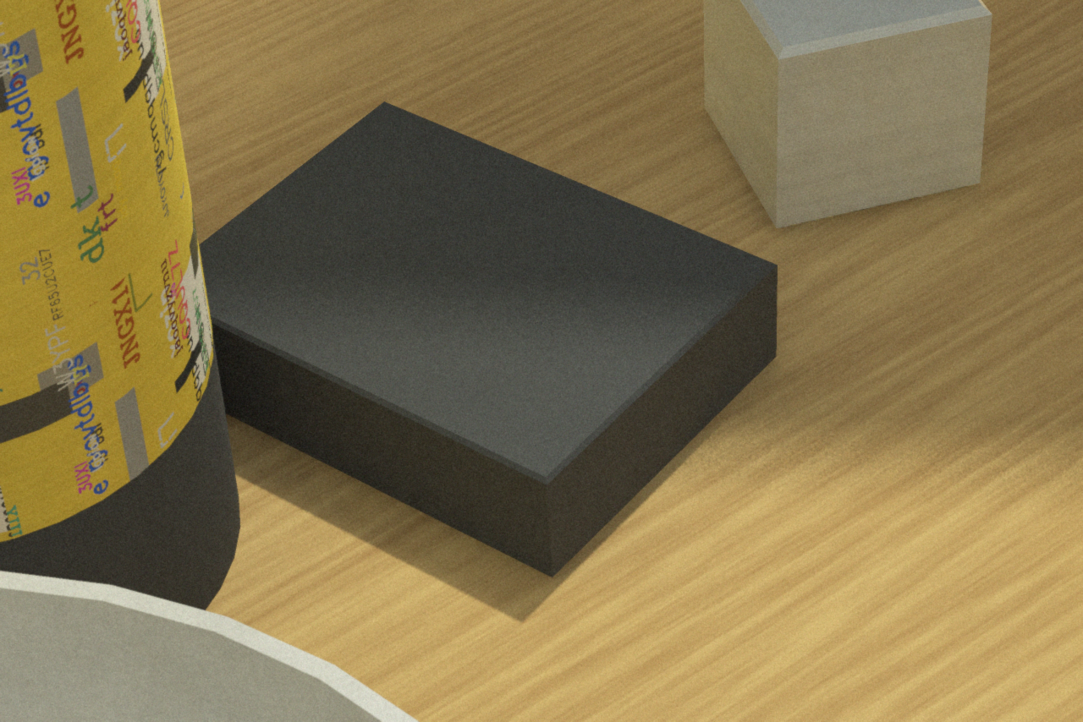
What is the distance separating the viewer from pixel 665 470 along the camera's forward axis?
0.498 metres

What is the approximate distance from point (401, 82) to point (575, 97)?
3.8cm

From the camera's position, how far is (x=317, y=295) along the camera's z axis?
502 millimetres

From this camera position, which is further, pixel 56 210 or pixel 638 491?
pixel 638 491

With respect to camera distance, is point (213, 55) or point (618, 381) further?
point (213, 55)

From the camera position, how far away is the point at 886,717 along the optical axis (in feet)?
1.480

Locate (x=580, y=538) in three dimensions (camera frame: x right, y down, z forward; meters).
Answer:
(0.007, 0.031, 0.481)

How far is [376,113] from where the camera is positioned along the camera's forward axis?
1.784ft

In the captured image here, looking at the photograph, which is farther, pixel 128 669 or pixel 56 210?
pixel 56 210

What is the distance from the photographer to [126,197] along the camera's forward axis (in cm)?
41.6

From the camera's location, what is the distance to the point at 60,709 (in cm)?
38.3

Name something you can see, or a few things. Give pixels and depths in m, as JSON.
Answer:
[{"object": "cube", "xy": [848, 99], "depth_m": 0.531}]

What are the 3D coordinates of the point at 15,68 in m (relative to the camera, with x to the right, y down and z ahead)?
(-0.073, -0.041, 0.386)

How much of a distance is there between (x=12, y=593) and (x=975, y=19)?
0.238 meters

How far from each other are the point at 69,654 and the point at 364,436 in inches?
4.67

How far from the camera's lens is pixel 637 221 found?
0.514 metres

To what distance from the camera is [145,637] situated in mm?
372

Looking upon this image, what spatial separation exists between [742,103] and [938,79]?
0.040 metres
